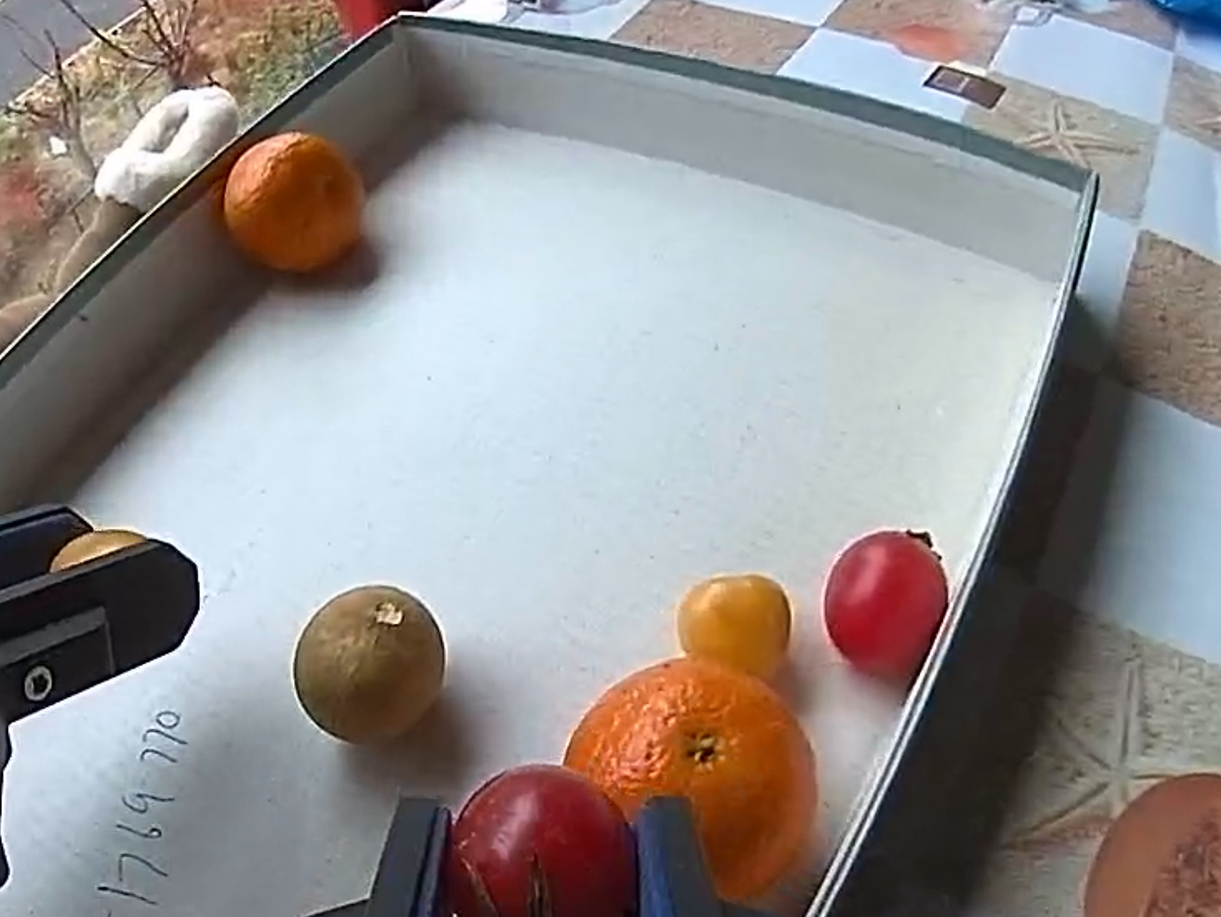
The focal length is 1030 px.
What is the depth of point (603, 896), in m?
0.108
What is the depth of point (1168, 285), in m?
0.227
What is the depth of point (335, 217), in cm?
25.1
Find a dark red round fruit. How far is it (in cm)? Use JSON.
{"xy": [538, 867], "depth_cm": 10.7}
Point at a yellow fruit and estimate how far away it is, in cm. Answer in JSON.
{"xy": [731, 619], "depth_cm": 17.1}
